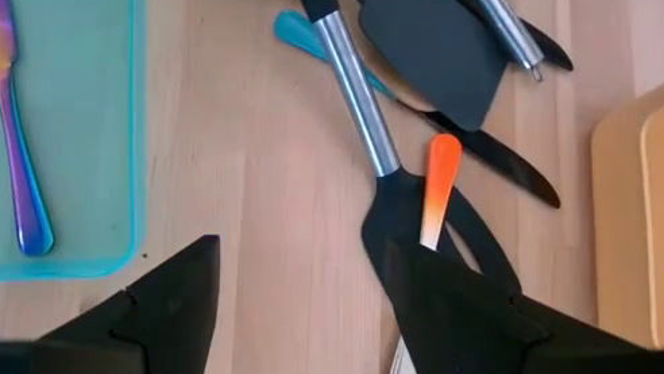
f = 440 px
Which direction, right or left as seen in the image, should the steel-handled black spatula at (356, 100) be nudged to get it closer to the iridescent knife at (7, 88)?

Left.

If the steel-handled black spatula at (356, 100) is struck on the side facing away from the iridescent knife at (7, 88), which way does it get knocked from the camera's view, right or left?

Left.

